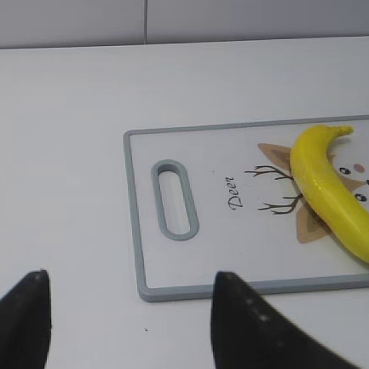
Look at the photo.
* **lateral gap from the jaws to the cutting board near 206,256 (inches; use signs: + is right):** 3
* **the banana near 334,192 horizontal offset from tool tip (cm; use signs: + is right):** 20
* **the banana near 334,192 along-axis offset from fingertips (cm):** 28
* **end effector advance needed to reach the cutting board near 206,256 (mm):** 254
